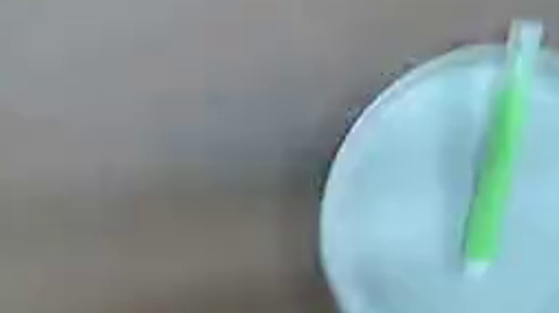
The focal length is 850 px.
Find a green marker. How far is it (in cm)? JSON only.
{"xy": [524, 36], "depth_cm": 43.3}
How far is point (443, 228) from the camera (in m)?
0.462
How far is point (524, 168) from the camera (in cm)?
45.9
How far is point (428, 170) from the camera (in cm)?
45.8
